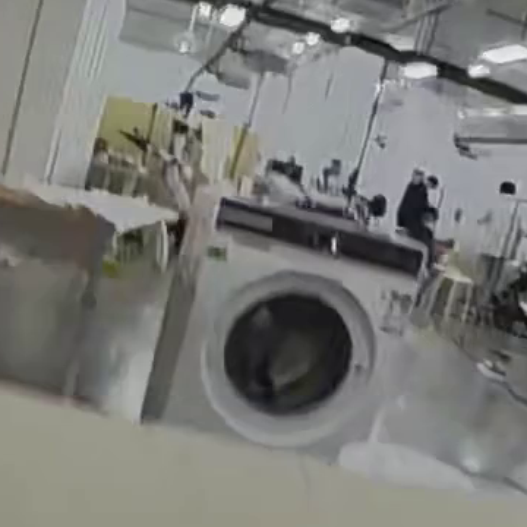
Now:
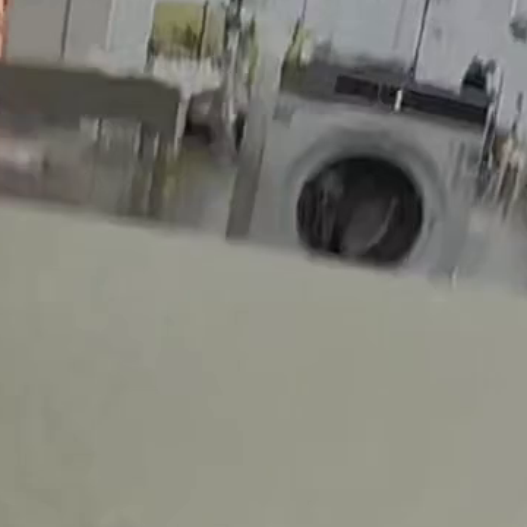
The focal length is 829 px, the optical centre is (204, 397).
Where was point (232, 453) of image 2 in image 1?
out of view
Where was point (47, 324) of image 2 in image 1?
out of view
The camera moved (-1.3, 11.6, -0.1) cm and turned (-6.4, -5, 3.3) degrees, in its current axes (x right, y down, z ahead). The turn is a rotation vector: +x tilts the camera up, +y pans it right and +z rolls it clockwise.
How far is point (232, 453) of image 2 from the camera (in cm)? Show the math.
In image 1: out of view, so can't triangulate
Estimated depth ≈ 48.6 cm
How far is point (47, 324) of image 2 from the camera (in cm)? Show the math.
In image 1: out of view, so can't triangulate
Estimated depth ≈ 63.2 cm
